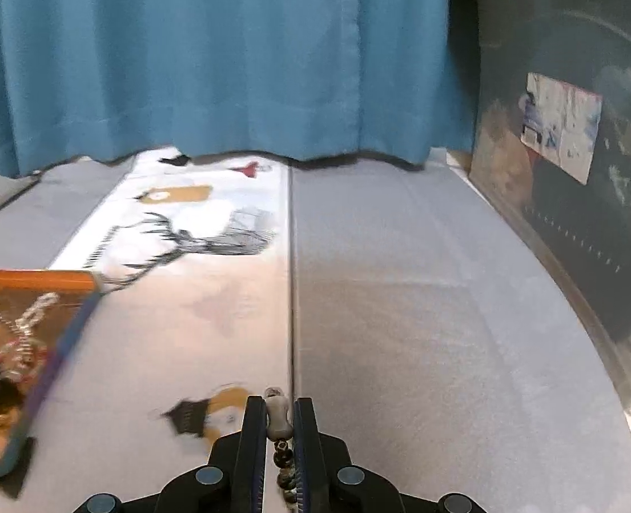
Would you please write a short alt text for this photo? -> A black gripper holds a beaded strand above a pale surface with a printed fabric strip, in front of a blue curtain.
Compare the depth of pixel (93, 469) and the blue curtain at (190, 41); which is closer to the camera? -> Pixel (93, 469) is nearer.
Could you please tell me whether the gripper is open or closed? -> Nearly closed, pinching something.
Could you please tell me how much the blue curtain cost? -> I'm sorry, but the curtain's price can't be told from this photo.
